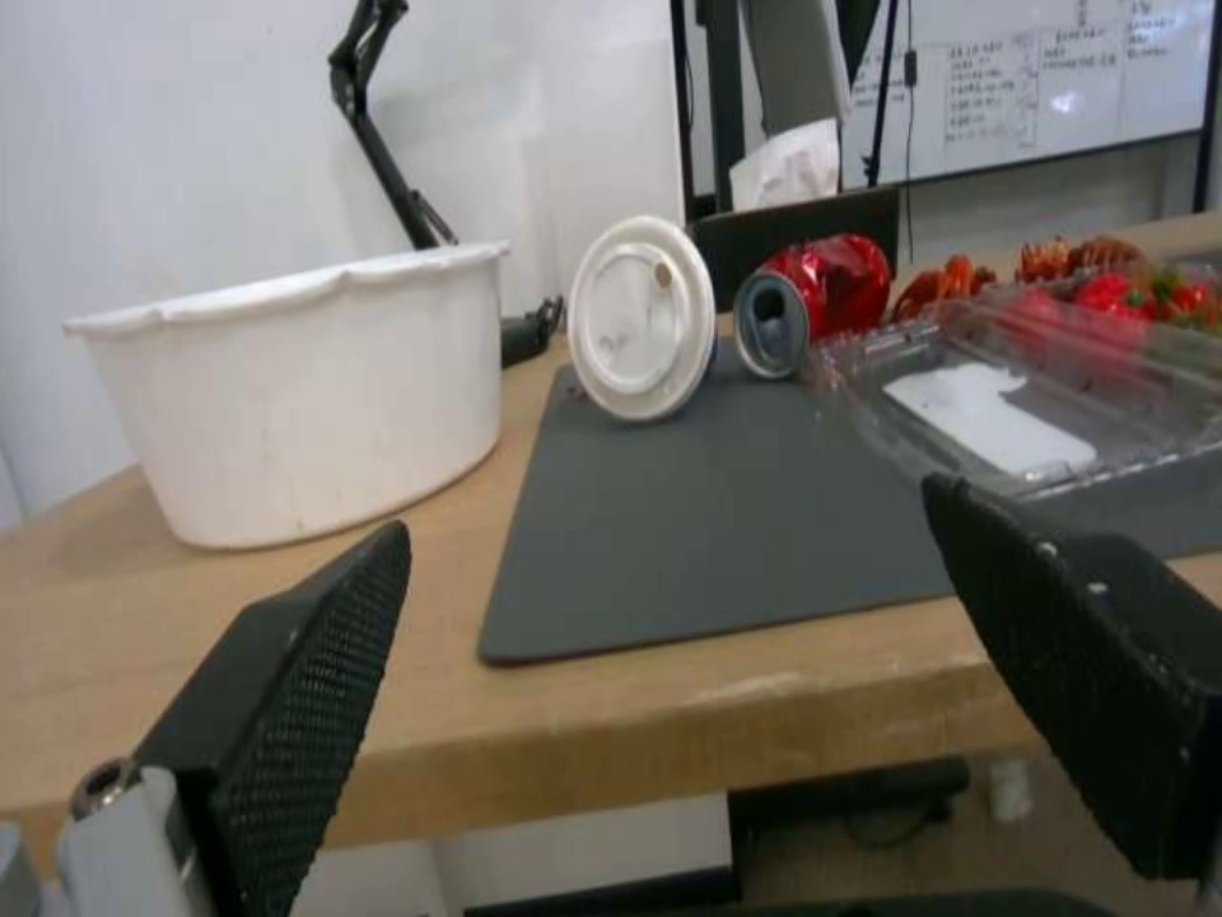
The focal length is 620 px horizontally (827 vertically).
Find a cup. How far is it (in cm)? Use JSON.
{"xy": [640, 320], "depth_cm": 35.8}
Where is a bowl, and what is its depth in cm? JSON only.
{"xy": [306, 383], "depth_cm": 27.9}
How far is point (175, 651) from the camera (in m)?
0.238
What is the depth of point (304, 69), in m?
0.733
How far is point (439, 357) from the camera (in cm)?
31.4
